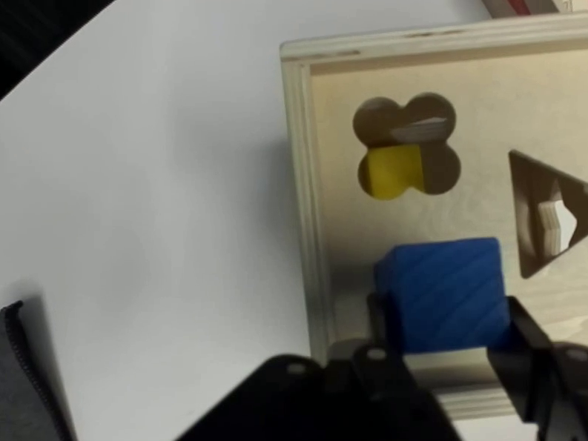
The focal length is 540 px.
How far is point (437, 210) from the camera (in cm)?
19.8
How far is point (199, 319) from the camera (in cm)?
32.9
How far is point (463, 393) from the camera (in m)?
0.202
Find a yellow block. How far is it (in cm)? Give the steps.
Pixel: (394, 164)
Edges: (369, 175), (422, 169)
Size in pixels = √((422 - 369)² + (175 - 169)²) = 53 px
Actual size ≈ 2.1 cm
Depth = focal length × actual size / size in pixels = 540 × 2.1 / 53 = 21.4 cm
